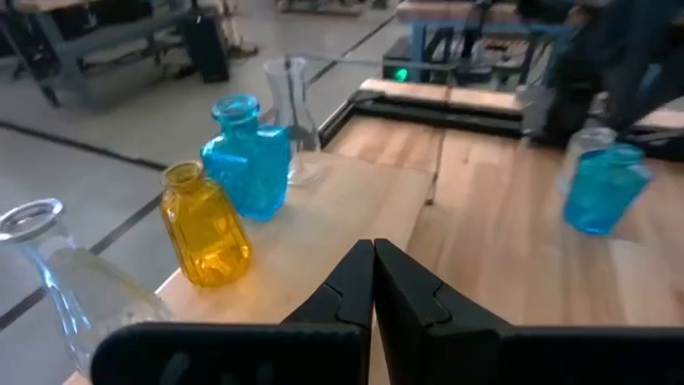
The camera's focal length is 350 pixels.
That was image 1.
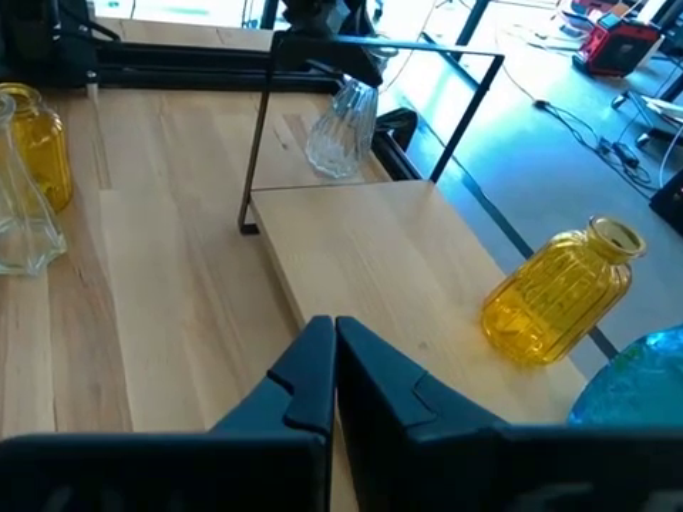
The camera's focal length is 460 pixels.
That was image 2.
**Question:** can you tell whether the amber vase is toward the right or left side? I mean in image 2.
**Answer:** Right.

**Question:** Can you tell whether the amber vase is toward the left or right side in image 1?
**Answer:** Left.

